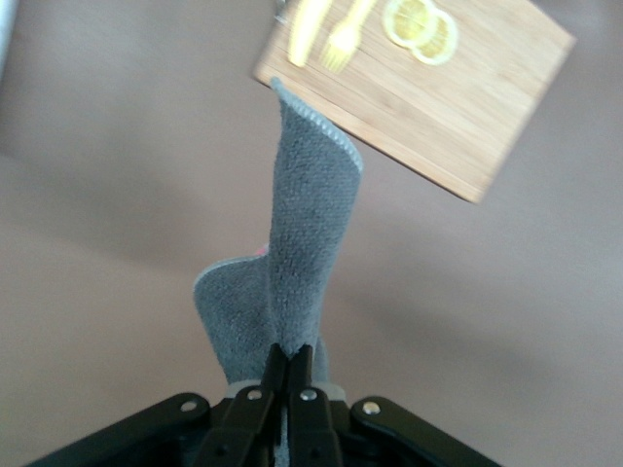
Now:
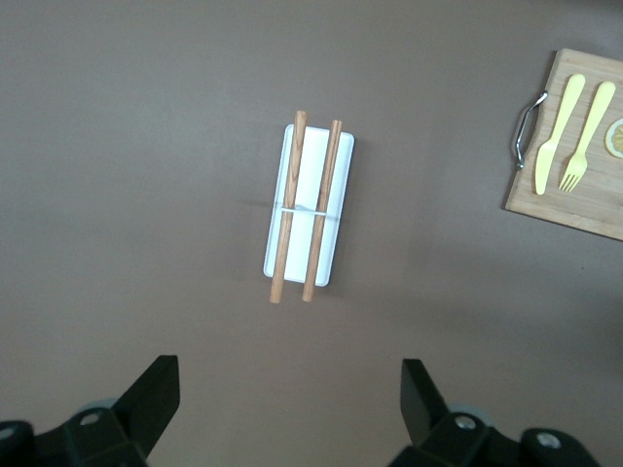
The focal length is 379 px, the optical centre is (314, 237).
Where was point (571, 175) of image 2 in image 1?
[339, 50]
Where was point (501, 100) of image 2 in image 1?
out of view
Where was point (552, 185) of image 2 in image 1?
[314, 58]
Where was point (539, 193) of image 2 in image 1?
[298, 64]
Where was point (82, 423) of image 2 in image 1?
on the gripper
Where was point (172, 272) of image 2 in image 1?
out of view
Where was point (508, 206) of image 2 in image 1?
[257, 73]
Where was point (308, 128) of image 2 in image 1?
out of view
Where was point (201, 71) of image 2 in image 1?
out of view
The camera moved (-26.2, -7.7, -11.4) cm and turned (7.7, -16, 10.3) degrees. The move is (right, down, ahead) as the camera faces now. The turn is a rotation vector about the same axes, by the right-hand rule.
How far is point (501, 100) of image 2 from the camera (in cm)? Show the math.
Same point in image 1: out of view, so can't triangulate
Depth by eye ≈ 55.8 cm
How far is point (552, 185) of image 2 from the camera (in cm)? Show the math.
Same point in image 1: (314, 58)
Lens distortion: small
Corrected for the turn = (314, 58) rotated by (-7.7, 16, -10.3) degrees = (392, 106)
Disparity in x = 392 - 552 = -160 px
Pixels from centre = 392 - 314 = 78 px
Depth = (focal length · move right - pixels from centre · move ahead) / disparity = (379 · (-26.2) - 78 · (-11.4)) / (-160) = (-9929.8 - (-889.2)) / (-160) = -9040.6 / (-160) = 56.5 cm
